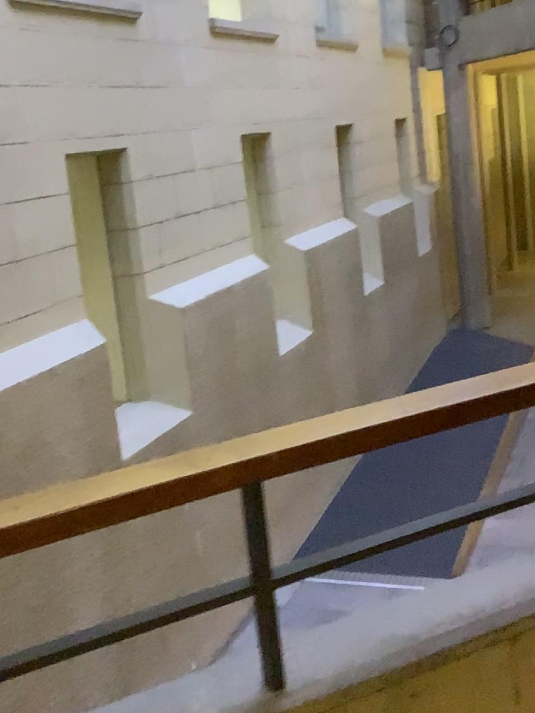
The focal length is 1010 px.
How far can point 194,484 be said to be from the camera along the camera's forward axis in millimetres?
1647

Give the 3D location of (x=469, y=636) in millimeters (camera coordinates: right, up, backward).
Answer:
(378, -524, -1950)

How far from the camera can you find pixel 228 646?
1873mm

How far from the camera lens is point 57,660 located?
5.41 ft

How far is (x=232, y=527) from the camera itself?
5.71 ft

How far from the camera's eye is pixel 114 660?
1.77m

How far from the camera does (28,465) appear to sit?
1.65 metres

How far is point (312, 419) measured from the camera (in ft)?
6.04

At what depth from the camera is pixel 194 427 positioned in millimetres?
1839

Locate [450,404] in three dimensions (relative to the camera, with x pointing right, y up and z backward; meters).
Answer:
(0.34, -0.09, -1.90)

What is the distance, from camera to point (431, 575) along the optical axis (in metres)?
2.08
